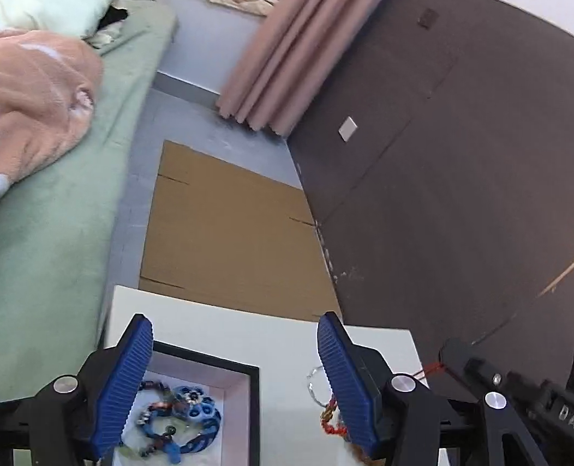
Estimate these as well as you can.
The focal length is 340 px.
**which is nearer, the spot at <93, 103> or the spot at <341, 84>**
the spot at <93, 103>

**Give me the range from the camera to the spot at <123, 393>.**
77mm

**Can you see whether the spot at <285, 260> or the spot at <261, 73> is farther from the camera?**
the spot at <261, 73>

